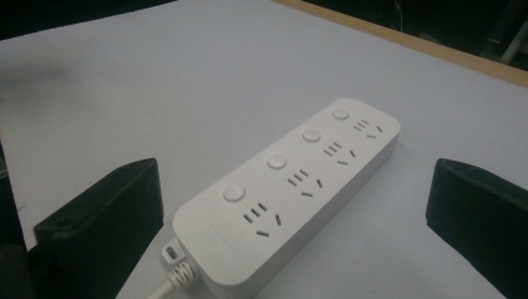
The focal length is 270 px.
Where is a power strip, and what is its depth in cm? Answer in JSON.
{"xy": [248, 222], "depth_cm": 17.0}
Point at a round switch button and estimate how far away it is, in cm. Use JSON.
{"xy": [233, 192], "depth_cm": 18.5}
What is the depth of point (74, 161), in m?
0.253
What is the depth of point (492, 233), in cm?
6.9
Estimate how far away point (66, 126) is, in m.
0.290
